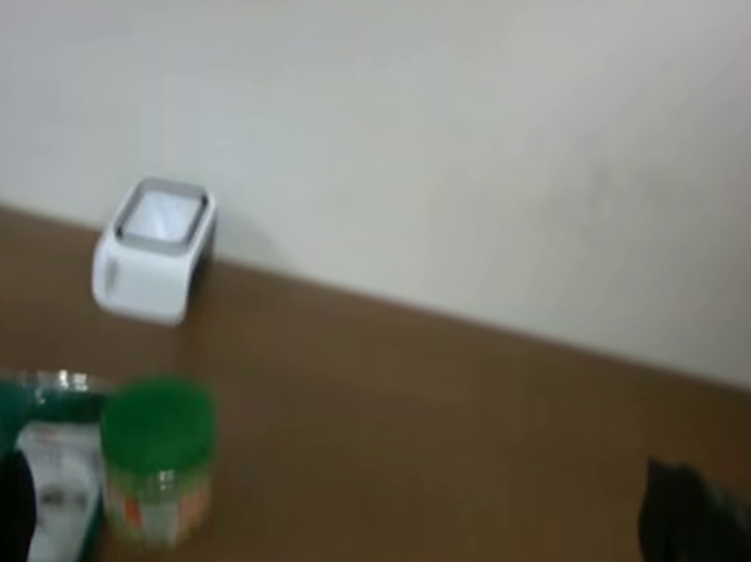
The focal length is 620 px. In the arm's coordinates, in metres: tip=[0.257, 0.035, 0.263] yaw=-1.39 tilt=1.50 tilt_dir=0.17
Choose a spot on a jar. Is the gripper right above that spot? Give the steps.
Jar: pixel (157, 429)
Going straight down, the gripper lands: below the image
Offset right in the image ≈ -0.071 m
Offset up in the image ≈ 0.200 m
Image right, in the arm's axes = (cos(yaw), sin(yaw)) = (cos(-1.39), sin(-1.39)) = (0.180, -0.984)
Image up, in the arm's axes = (-sin(yaw), cos(yaw)) = (0.984, 0.180)
Move = offset right × image right + offset up × image up = -0.071 × (0.180, -0.984) + 0.200 × (0.984, 0.180) = (0.184, 0.106) m
Goal = tip + move = (0.257, 0.035) + (0.184, 0.106) = (0.441, 0.141) m
Length of the move = √(0.184² + 0.106²) = 0.212 m
Lined up (within 0.02 m)? 0.212 ≥ 0.02, so no
